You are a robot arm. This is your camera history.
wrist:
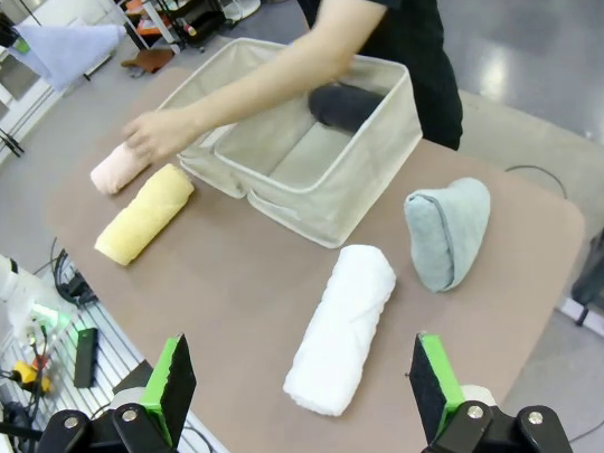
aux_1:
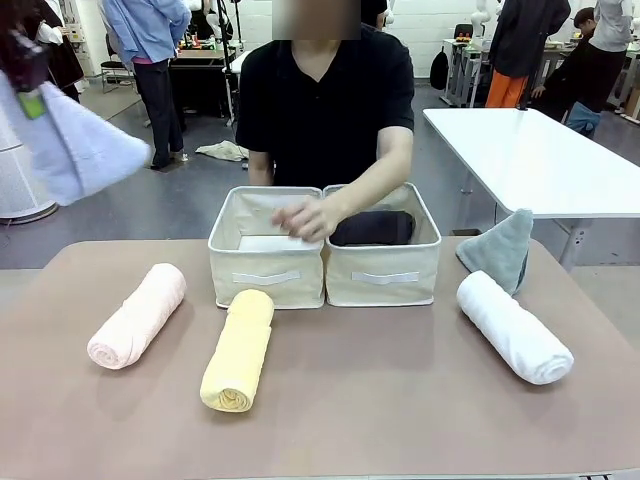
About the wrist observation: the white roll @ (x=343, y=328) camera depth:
48.2cm
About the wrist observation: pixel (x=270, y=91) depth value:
58.2cm
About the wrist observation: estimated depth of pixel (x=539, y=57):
187.4cm
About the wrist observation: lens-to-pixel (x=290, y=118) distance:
73.6cm
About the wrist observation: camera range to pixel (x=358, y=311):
49.2cm
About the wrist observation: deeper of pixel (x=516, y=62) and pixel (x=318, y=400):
pixel (x=516, y=62)
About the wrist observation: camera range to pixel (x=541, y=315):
47.3cm
